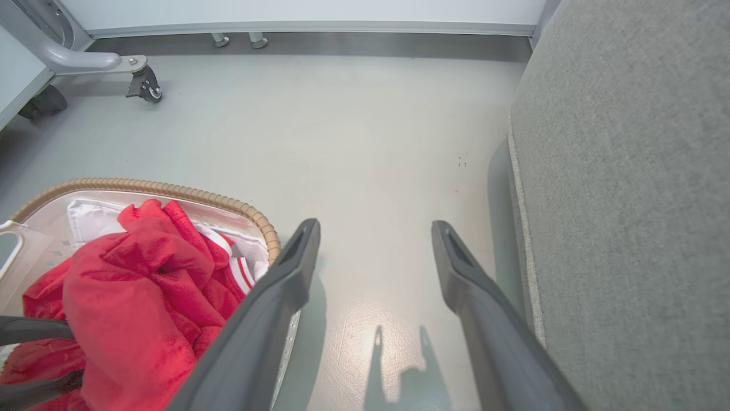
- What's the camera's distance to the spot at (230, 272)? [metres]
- The spot at (230, 272) sits about 0.281 m away.
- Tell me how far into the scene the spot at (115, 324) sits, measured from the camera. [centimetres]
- Approximately 16.0 cm.
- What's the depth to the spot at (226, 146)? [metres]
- That's 0.488 m.
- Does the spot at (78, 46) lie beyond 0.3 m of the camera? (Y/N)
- Y
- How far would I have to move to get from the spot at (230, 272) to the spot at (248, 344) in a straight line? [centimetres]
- I get 24.7 cm.
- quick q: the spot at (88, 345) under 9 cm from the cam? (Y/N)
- N
